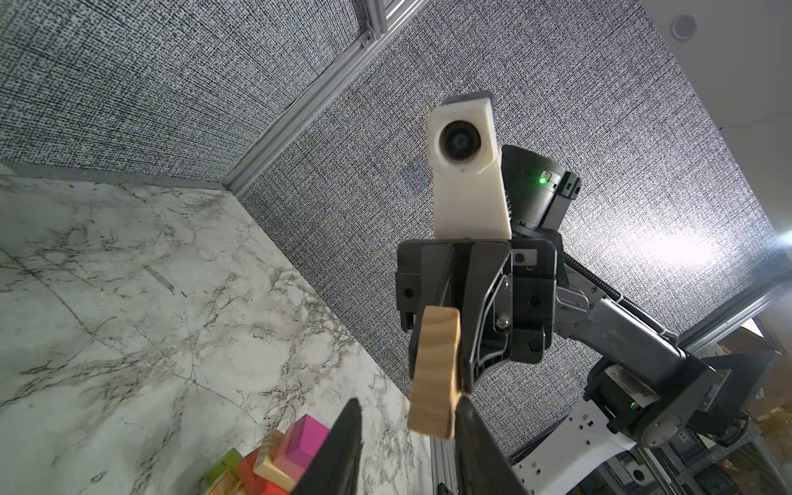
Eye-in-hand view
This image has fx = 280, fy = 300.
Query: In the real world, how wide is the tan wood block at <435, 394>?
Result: Roughly 1.5 centimeters.
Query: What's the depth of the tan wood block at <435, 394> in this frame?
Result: Roughly 9.2 centimeters.
